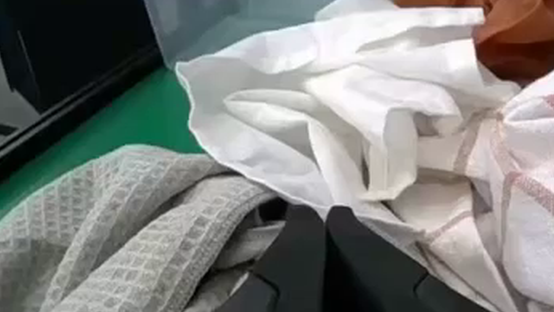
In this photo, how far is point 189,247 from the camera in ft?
0.63

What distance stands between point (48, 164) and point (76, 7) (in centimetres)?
166.6

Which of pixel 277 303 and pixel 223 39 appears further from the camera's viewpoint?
pixel 223 39

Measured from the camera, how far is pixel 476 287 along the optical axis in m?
0.20

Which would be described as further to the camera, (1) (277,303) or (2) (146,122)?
(2) (146,122)

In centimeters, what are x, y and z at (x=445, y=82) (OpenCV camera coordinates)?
(8.2, -3.6, 25.3)

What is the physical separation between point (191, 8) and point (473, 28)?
10.73 inches

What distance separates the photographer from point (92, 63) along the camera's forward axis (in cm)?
199.0

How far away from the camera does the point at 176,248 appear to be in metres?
0.19

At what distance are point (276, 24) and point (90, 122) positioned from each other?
177 mm

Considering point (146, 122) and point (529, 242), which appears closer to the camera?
point (529, 242)

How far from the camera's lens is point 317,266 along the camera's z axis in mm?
77

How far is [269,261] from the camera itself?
0.257ft

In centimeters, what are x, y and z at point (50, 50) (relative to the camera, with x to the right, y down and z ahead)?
(-85.5, -39.9, 192.9)

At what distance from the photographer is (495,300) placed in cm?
19.4

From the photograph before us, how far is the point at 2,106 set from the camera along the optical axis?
83.52 inches
